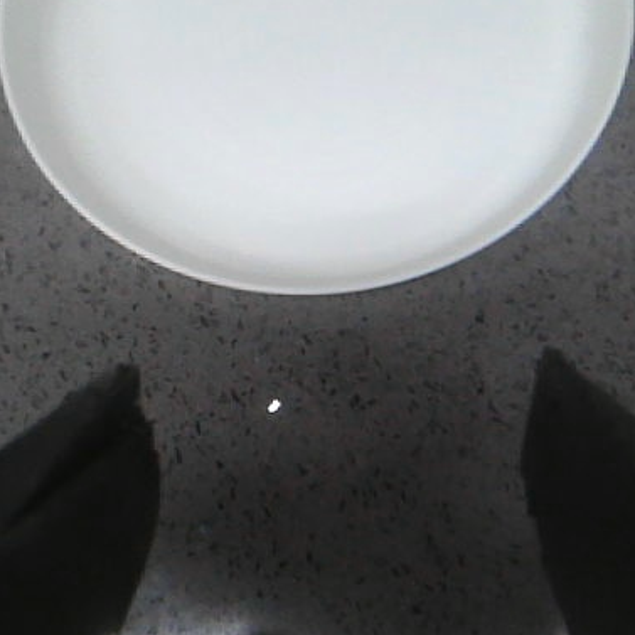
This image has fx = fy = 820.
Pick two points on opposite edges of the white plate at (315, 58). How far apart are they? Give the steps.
Real size ≈ 17.4 cm
Edge pixels: (2, 82), (622, 82)
Size in the image = 622 - 2 = 620 px
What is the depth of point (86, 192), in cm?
22.9
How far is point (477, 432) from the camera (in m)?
0.216
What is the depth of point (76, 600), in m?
0.086
